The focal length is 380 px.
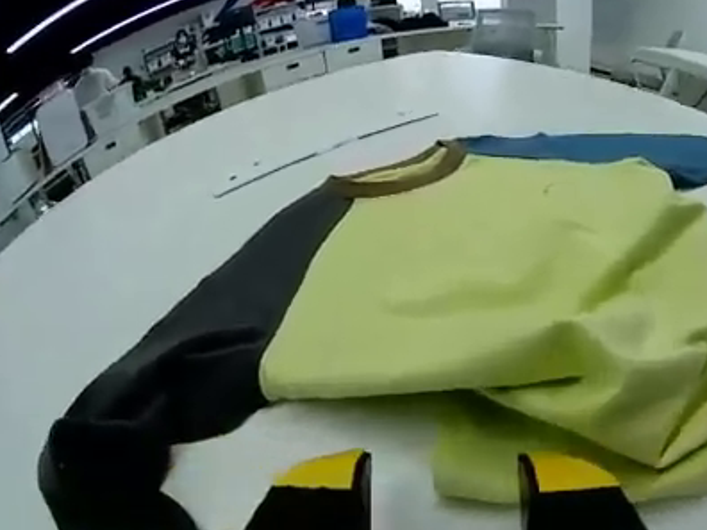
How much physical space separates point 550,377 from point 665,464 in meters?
0.06

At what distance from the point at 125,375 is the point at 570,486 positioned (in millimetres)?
218

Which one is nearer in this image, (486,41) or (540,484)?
(540,484)

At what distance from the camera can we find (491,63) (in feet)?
2.44

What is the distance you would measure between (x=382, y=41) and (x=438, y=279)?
2.52m

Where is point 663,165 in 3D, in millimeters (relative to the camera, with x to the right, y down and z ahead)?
(284, -105, 259)

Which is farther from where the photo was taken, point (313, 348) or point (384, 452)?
point (313, 348)

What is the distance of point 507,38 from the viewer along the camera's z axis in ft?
7.44

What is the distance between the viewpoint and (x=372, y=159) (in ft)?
1.23

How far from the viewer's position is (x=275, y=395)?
166 mm

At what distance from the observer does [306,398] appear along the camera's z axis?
0.17 m

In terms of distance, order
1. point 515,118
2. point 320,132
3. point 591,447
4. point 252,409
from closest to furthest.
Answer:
point 591,447
point 252,409
point 515,118
point 320,132

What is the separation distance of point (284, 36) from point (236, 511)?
227.81 inches

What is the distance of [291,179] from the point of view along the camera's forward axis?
37.9 centimetres

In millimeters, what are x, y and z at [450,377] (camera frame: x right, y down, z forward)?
(32, 38, 119)

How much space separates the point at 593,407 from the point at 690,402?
4.9 cm

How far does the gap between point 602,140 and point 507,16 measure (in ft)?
8.96

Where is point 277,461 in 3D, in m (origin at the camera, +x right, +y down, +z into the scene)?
(-0.037, 0.083, 0.147)

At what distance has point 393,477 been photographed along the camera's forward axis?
0.423 feet

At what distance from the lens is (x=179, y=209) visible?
1.326 feet

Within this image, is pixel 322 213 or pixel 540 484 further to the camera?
pixel 322 213

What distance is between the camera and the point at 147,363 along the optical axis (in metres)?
0.19

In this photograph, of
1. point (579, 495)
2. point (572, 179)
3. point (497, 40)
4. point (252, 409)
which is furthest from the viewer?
point (497, 40)
